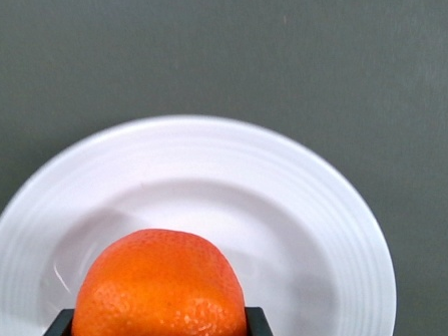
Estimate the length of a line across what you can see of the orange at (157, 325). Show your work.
True size ≈ 6.1 cm
Endpoints: (72, 325), (246, 325)
Size in pixels = 246 − 72 = 174 px
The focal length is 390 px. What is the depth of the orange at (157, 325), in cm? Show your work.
Depth = focal length × true size / size in pixels = 390 × 6.1 / 174 = 13.7 cm
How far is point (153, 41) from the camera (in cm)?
20.0
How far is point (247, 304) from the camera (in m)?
0.230
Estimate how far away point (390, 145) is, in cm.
21.5
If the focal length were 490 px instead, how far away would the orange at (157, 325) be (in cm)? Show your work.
Depth = focal length × true size / size in pixels = 490 × 6.1 / 174 = 17.2 cm
